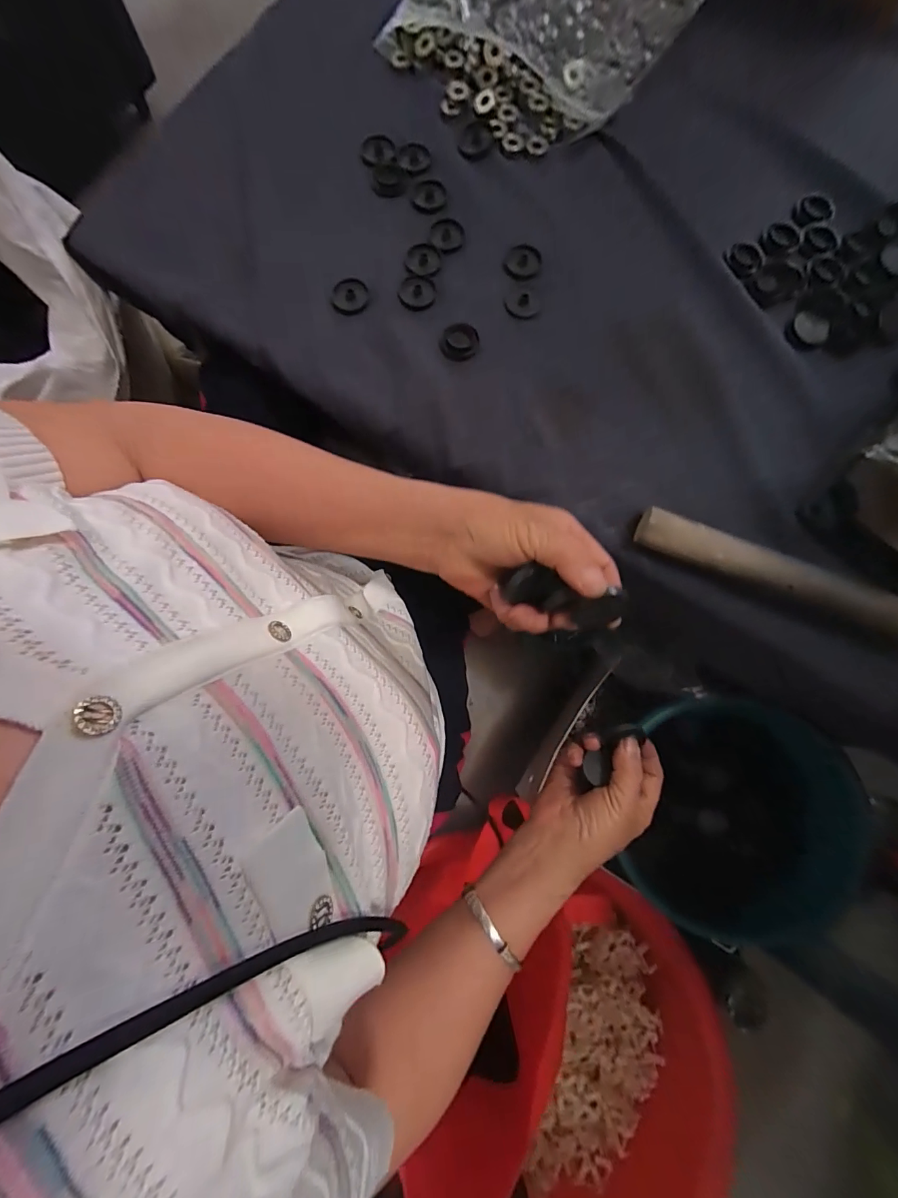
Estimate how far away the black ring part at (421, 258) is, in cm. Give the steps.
Edge pixels: (404, 260), (441, 260)
True size ≈ 3.4 cm
Size in pixels = 441 - 404 = 37 px
Focal length ≈ 440 px
Distance from the camera = focal length × true size / size in pixels = 440 × 3.4 / 37 = 40.4 cm
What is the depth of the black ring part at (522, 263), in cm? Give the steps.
Edge pixels: (503, 263), (542, 263)
True size ≈ 3.6 cm
Size in pixels = 542 - 503 = 39 px
Distance from the camera = focal length × true size / size in pixels = 440 × 3.6 / 39 = 40.6 cm
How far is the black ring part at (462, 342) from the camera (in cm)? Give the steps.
Edge pixels: (439, 343), (479, 343)
True size ≈ 3.5 cm
Size in pixels = 479 - 439 = 40 px
Distance from the camera = focal length × true size / size in pixels = 440 × 3.5 / 40 = 38.5 cm
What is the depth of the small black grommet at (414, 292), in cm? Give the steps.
Edge pixels: (397, 293), (436, 293)
True size ≈ 3.5 cm
Size in pixels = 436 - 397 = 39 px
Distance from the camera = focal length × true size / size in pixels = 440 × 3.5 / 39 = 39.5 cm
